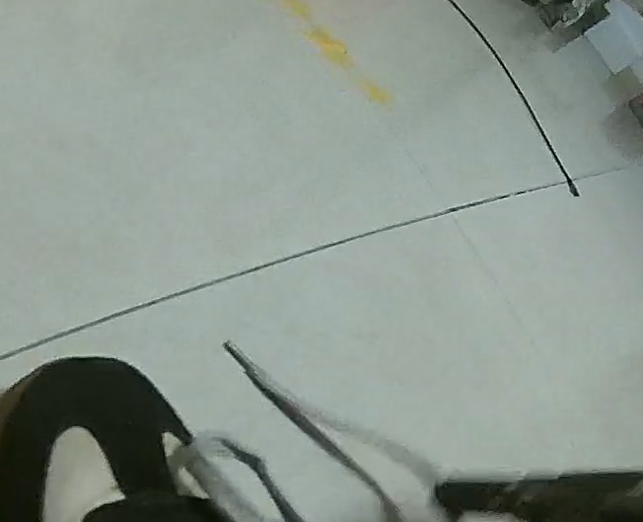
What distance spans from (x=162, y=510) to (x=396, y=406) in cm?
24.8

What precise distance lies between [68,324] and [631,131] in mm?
2507

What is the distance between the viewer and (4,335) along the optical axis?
0.27m

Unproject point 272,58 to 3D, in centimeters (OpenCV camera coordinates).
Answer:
(-3.6, -16.4, 57.9)

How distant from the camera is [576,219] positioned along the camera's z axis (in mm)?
1037

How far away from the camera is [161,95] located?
43.9 centimetres

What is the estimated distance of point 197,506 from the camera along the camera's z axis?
0.690ft

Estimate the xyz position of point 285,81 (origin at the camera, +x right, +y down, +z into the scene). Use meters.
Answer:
(-0.026, -0.143, 0.574)

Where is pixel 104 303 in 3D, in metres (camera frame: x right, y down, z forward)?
(-0.094, 0.017, 0.312)

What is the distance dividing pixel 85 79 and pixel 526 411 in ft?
1.33

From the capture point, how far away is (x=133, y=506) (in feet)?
0.65

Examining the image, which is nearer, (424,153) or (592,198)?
(424,153)

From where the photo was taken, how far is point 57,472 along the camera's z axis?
0.20 m

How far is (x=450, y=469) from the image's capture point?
43.8 cm

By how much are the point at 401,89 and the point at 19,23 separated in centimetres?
46.0

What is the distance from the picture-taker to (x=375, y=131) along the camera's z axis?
2.106ft

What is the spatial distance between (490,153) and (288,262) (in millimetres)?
521

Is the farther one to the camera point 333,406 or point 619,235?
point 619,235

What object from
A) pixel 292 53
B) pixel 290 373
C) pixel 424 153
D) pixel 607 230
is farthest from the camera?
pixel 607 230

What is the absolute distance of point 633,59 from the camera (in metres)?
3.24

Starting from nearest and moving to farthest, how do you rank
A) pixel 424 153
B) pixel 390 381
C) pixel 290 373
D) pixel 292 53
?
pixel 290 373, pixel 390 381, pixel 292 53, pixel 424 153

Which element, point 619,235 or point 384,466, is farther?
point 619,235

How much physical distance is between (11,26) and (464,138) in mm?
554
